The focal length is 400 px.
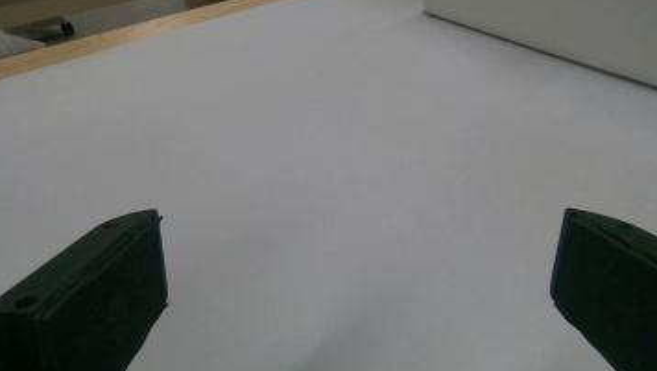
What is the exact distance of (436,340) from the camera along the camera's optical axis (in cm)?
16.1

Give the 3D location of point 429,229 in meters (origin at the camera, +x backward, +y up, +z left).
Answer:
(-0.207, -0.023, -0.052)

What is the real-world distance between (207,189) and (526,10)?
324mm

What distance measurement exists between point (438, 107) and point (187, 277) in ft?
0.697

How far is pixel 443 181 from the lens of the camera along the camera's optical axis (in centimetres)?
23.6

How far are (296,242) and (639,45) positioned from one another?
318 millimetres

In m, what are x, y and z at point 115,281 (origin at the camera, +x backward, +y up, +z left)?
(-0.071, -0.018, 0.039)

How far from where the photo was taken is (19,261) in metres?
0.180

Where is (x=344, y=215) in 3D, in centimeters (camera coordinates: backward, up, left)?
(-21.3, -1.6, -0.8)

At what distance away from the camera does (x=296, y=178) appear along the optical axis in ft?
0.767

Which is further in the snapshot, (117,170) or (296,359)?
(117,170)

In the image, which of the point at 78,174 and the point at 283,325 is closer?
the point at 283,325

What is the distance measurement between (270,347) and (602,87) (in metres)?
0.334

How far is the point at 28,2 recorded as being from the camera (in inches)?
43.56

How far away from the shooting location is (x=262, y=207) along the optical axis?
0.214 meters

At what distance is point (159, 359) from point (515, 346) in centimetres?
14.1

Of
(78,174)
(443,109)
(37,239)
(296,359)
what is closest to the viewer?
(296,359)

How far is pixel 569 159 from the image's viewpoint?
25.8 cm

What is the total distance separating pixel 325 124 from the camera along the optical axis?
27.7cm

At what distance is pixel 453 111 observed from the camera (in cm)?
29.5

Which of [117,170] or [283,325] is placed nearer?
[283,325]

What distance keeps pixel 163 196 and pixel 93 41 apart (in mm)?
293

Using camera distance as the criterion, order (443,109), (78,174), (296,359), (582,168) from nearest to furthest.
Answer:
(296,359)
(78,174)
(582,168)
(443,109)
